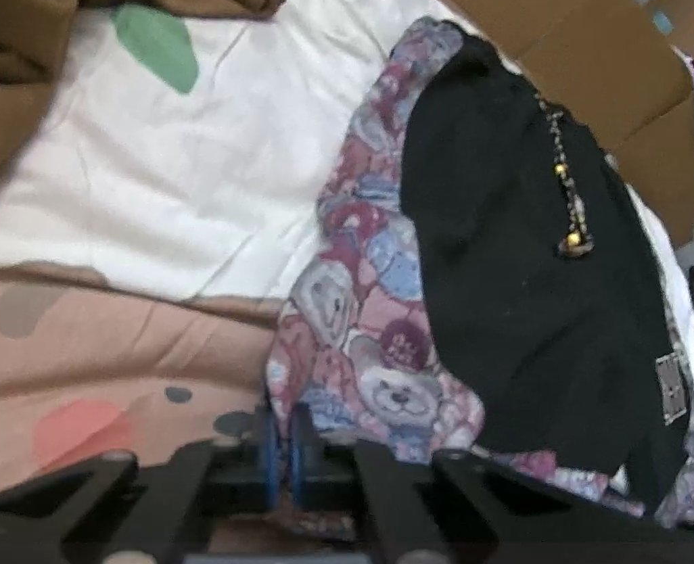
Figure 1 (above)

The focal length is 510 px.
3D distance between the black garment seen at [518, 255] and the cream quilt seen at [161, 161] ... 279 mm
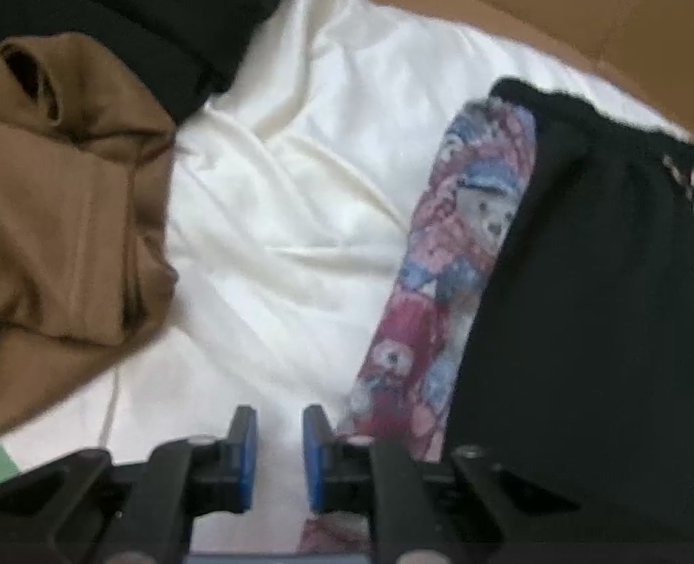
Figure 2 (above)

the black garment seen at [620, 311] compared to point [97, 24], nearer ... point [97, 24]
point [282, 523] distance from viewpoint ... 156 mm
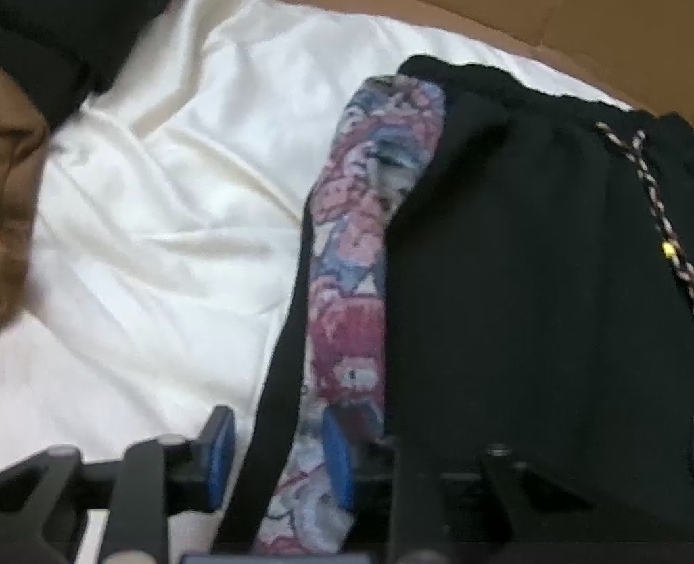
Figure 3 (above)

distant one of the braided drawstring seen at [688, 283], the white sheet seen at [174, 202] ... the braided drawstring
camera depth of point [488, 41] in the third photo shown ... 433 mm
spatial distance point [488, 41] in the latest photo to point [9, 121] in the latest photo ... 424 mm
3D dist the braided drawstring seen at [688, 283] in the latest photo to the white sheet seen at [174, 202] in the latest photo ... 286 mm
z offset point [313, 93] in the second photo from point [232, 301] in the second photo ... 61 mm
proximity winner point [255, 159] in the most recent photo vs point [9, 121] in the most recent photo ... point [9, 121] in the most recent photo
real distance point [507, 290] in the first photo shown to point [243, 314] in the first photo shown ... 214 mm
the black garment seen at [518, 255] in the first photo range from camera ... 380 mm
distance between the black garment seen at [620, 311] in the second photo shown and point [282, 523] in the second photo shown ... 190 mm
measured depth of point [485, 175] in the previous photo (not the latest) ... 225 mm
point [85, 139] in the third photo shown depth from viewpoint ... 196 mm
